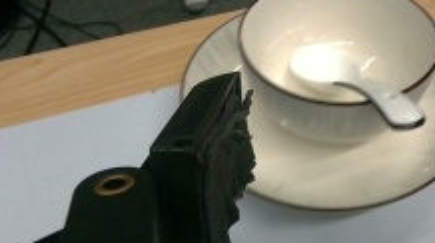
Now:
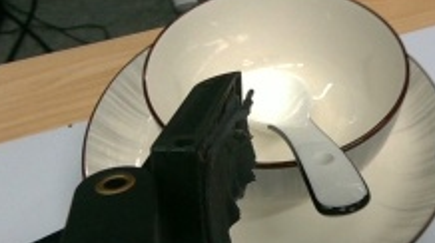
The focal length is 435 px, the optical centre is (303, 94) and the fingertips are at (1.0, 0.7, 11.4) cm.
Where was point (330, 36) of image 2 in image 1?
[372, 19]
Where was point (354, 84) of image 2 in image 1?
[392, 57]
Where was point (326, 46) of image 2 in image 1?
[369, 27]
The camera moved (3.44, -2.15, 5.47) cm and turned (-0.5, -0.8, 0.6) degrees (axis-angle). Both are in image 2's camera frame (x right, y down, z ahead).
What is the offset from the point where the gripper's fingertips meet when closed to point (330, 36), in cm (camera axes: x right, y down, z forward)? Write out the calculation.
Same point in image 1: (372, 19)
Lens distortion: small
Corrected for the turn = (372, 19) rotated by (0.5, 0.8, -0.6) degrees = (378, 14)
Shift in x = 378 - 330 = 48 px
Pixels from centre = 378 - 303 = 75 px
Depth = (focal length * move right - pixels from centre * move ahead) / shift = (435 * 3.44 - 75 * 5.47) / 48 = (1496.4 - 410.25) / 48 = 1086.15 / 48 = 22.6 cm
Right of the camera = (x - centre x) * depth / focal length = (330 - 303) * 22.6 / 435 = 1.4 cm
Down from the camera = (y - centre y) * depth / focal length = (36 - 94) * 22.6 / 435 = -3.0 cm
Offset = (right, down, depth) - fingertips = (1.4, -3.0, 22.6) - (1.0, 0.7, 11.4) = (0.4, -3.7, 11.2) cm
Between the fingers? no
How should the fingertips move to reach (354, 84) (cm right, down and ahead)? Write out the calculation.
Same point in image 1: (392, 57)
Lens distortion: small
Corrected for the turn = (392, 57) rotated by (0.5, 0.8, -0.6) degrees = (398, 52)
Shift in x = 398 - 354 = 44 px
Pixels from centre = 398 - 303 = 95 px
Depth = (focal length * move right - pixels from centre * move ahead) / shift = (435 * 3.44 - 95 * 5.47) / 44 = (1496.4 - 519.65) / 44 = 976.75 / 44 = 22.2 cm
Right of the camera = (x - centre x) * depth / focal length = (354 - 303) * 22.2 / 435 = 2.6 cm
Down from the camera = (y - centre y) * depth / focal length = (84 - 94) * 22.2 / 435 = -0.5 cm
Offset = (right, down, depth) - fingertips = (2.6, -0.5, 22.2) - (1.0, 0.7, 11.4) = (1.6, -1.2, 10.8) cm
Between the fingers? no
